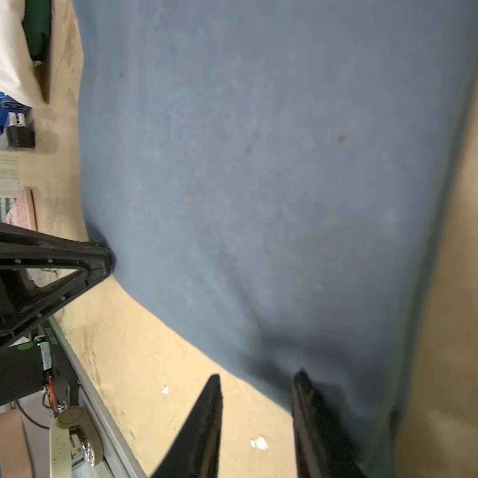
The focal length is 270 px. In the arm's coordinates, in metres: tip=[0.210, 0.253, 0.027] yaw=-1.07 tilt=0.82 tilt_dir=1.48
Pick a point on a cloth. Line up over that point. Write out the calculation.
Cloth: pixel (271, 120)
Spot straight below the gripper: (277, 373)
Error right in the image ≈ 0.011 m, after correcting for the viewing angle (in raw pixels, the point is left of the landing spot)
Error up in the image ≈ 0.083 m
Image right, in the arm's axes = (cos(yaw), sin(yaw)) = (cos(-1.07), sin(-1.07)) = (0.480, -0.877)
Image up, in the arm's axes = (-sin(yaw), cos(yaw)) = (0.877, 0.480)
Move = error right × image right + error up × image up = 0.011 × (0.480, -0.877) + 0.083 × (0.877, 0.480) = (0.078, 0.030) m
Goal = tip + move = (0.210, 0.253) + (0.078, 0.030) = (0.288, 0.283) m
Distance to move = √(0.078² + 0.030²) = 0.084 m
Already lined up (within 0.02 m)? 0.084 ≥ 0.02, so no
